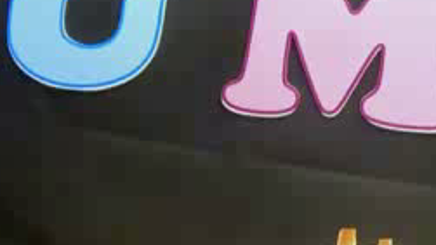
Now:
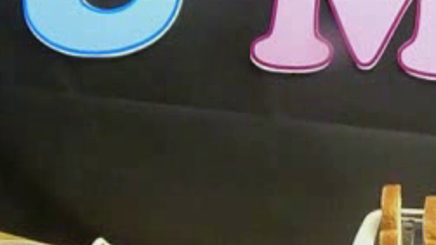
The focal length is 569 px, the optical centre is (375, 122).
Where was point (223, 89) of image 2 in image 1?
[193, 127]
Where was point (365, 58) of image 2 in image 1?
[329, 106]
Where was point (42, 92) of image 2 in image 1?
[20, 118]
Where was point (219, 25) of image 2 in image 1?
[194, 67]
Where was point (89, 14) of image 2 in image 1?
[70, 48]
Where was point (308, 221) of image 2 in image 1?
out of view
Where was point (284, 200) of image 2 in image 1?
[245, 236]
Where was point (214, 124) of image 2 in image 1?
[184, 160]
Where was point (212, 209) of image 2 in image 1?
[178, 240]
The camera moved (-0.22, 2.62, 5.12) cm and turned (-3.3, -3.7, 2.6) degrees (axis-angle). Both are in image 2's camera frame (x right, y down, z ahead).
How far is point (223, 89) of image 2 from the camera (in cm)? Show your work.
Same point in image 1: (193, 127)
Lens distortion: too large to triangulate
Estimated depth ≈ 77.6 cm
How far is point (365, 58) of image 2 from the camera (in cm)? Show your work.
Same point in image 1: (329, 106)
Lens distortion: too large to triangulate
Estimated depth ≈ 76.2 cm
